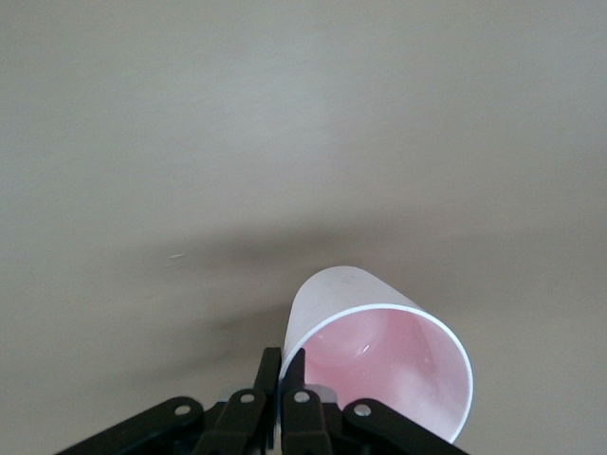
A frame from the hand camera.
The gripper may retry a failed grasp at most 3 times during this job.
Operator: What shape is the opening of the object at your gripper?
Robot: The opening is round.
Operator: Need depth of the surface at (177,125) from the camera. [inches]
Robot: About 10.0 in
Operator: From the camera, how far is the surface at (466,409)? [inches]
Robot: About 5.6 in
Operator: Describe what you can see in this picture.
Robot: A black gripper is at the rim of a cup that is white outside and pink inside, against a plain, smooth greyish-beige surface.
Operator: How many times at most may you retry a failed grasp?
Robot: At most 3 times.
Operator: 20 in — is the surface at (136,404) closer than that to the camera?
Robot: Yes
